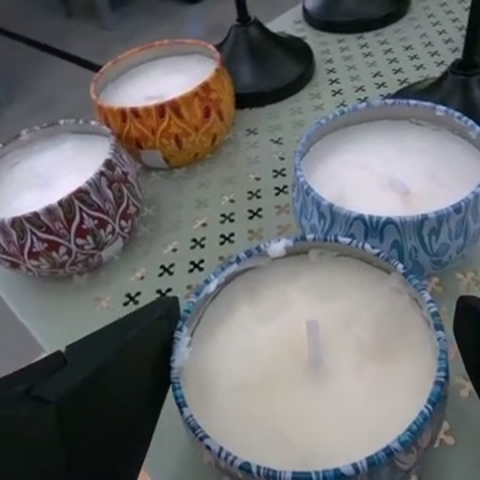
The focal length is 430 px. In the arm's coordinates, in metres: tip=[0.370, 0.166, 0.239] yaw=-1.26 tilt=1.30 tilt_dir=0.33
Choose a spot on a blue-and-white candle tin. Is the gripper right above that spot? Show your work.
Blue-and-white candle tin: pixel (306, 360)
Going straight down, the gripper lands at: (321, 319)
Offset right in the picture ≈ -0.005 m
Offset up in the picture ≈ -0.011 m
Picture right, in the arm's axes = (cos(yaw), sin(yaw)) = (cos(-1.26), sin(-1.26)) = (0.306, -0.952)
Picture up, in the arm's axes = (-sin(yaw), cos(yaw)) = (0.952, 0.306)
Move = offset right * picture right + offset up * picture up = -0.005 * (0.306, -0.952) + (-0.011) * (0.952, 0.306) = (-0.012, 0.001) m
Target = tip + move = (0.370, 0.166) + (-0.012, 0.001) = (0.358, 0.167) m
Distance to move = sqrt((-0.012)^2 + 0.001^2) = 0.012 m
Lined up (within 0.02 m)? 0.012 < 0.02, so yes
